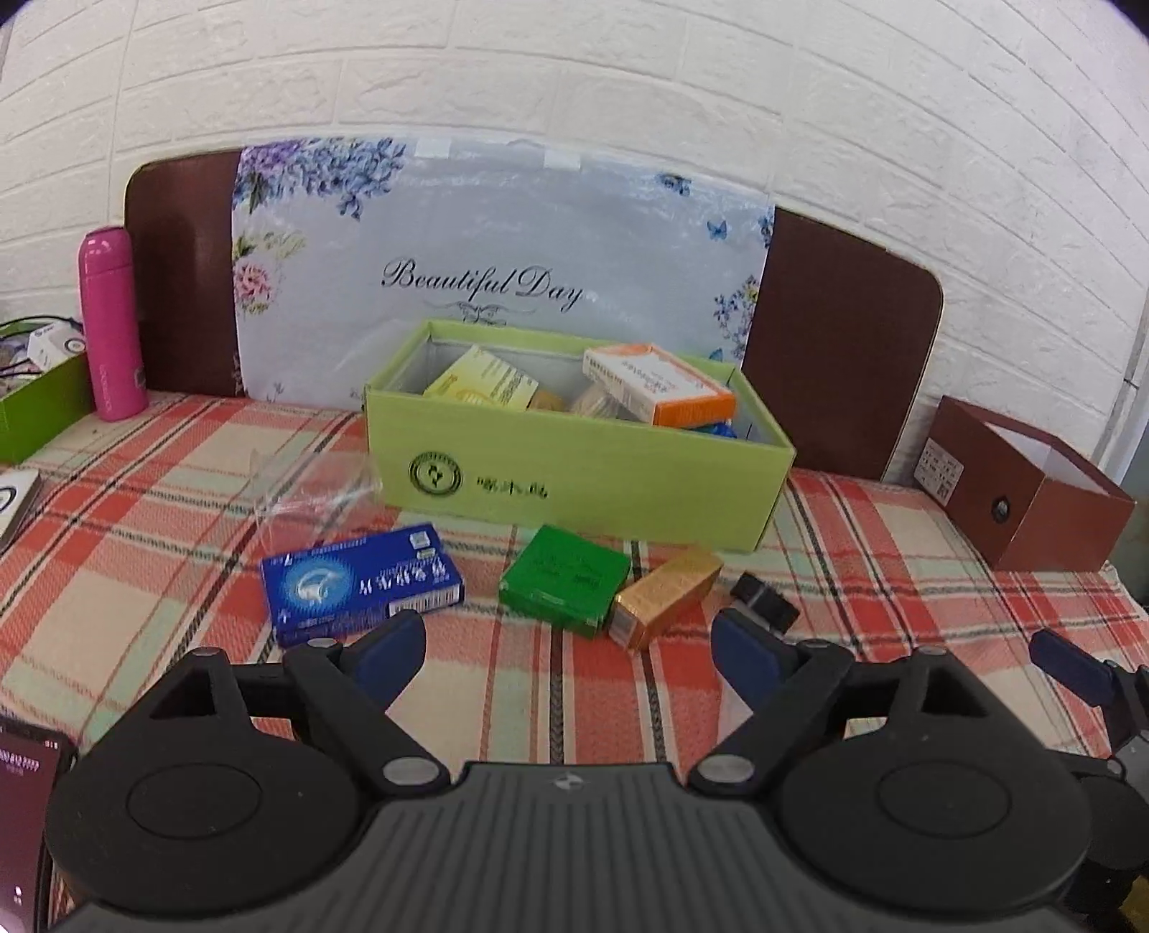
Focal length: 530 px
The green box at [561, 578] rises 1.9 cm from the table.
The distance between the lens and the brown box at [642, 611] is 27.3 cm.
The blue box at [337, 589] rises 1.9 cm from the table.
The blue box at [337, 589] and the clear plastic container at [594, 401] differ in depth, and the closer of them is the blue box.
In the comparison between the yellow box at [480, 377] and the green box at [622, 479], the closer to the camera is the green box.
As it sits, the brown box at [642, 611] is 2.8 cm tall.
